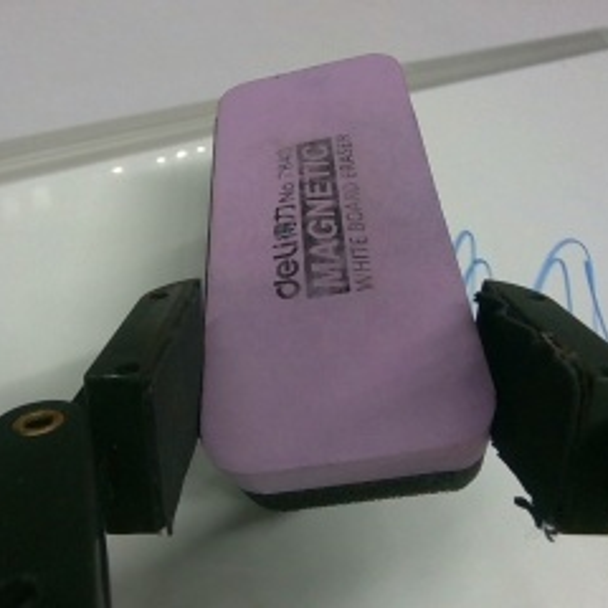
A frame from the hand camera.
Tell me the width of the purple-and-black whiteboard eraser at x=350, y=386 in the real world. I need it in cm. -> approx. 4.3 cm
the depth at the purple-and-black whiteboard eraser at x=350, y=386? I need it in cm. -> approx. 8.3 cm
